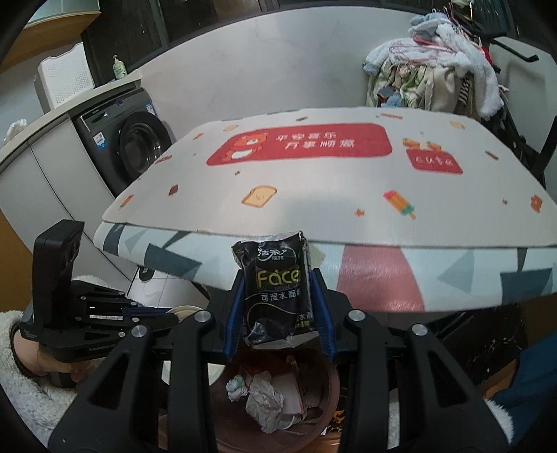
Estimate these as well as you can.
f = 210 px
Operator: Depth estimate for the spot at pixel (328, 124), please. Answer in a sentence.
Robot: As far as I can tell, the spot at pixel (328, 124) is 45.8 centimeters from the camera.
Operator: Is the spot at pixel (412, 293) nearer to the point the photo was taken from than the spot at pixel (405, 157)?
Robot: yes
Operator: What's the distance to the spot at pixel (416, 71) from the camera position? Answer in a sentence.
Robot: In camera coordinates, the spot at pixel (416, 71) has a depth of 60.2 centimeters.
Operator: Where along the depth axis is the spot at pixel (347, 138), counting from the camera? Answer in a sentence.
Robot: From where the picture was taken, the spot at pixel (347, 138) is about 37.7 centimeters away.
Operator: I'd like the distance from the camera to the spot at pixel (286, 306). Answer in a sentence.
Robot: The spot at pixel (286, 306) has a depth from the camera of 10.9 centimeters.
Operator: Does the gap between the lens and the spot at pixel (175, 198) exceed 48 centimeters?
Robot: no
